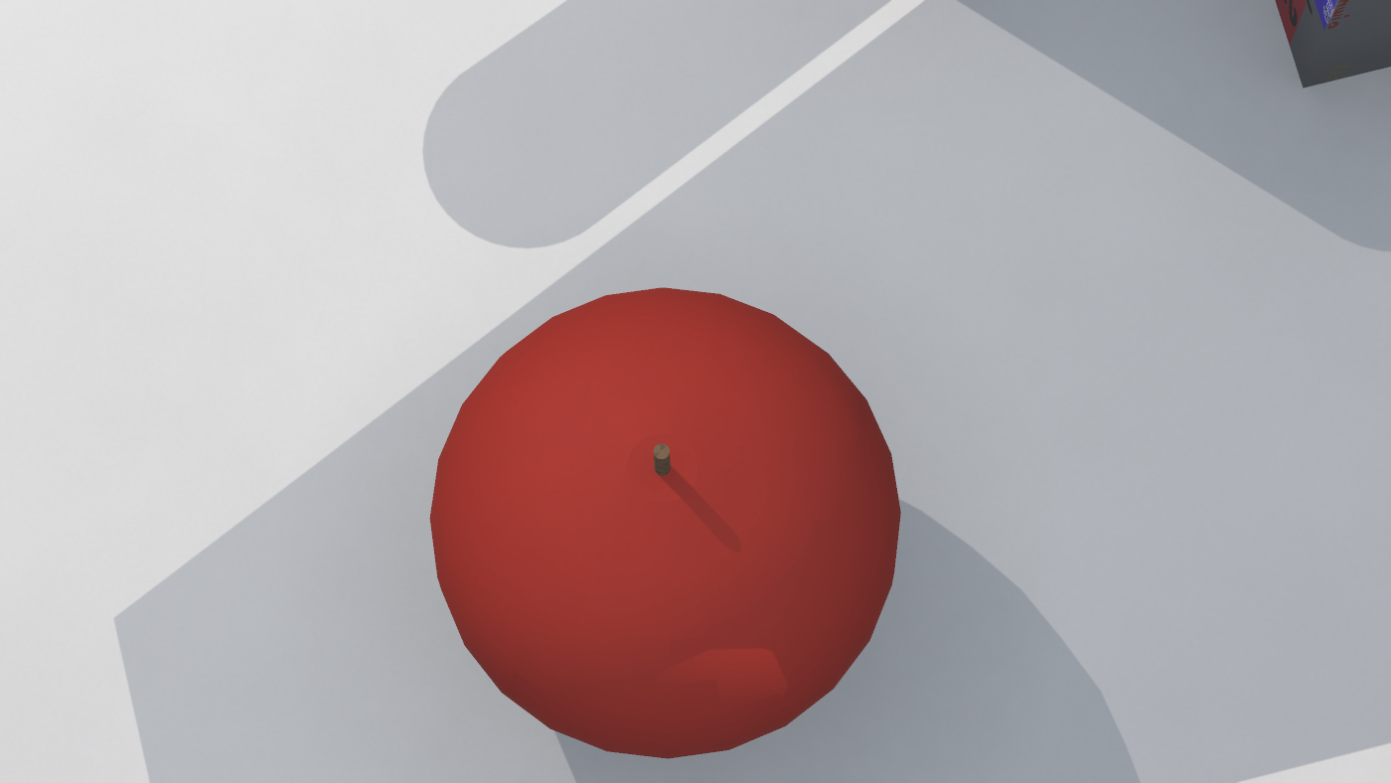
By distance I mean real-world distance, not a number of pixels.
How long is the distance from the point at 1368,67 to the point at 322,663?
214 mm

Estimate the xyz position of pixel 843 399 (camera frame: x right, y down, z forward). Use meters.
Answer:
(0.024, 0.001, 0.626)

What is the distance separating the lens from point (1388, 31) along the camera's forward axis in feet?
2.230

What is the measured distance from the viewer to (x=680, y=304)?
24.72 inches

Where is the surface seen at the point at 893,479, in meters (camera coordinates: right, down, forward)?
(0.032, 0.014, 0.637)

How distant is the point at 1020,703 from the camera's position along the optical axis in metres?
0.669

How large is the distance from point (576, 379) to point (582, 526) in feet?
0.082

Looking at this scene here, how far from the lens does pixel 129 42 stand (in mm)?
703

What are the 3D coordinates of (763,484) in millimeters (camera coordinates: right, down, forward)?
(11, 15, 609)

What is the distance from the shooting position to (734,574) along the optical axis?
1.991ft

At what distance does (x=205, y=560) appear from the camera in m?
0.677

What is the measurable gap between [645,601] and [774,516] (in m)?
0.024

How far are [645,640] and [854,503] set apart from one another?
4.1cm

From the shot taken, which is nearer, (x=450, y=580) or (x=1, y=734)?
(x=450, y=580)

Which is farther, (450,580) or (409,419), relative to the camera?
(409,419)

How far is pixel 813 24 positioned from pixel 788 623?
137mm

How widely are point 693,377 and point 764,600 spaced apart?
0.122ft

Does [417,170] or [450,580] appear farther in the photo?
[417,170]

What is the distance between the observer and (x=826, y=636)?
0.619 m

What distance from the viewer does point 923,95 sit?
0.699 m

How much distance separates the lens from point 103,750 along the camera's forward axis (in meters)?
0.668
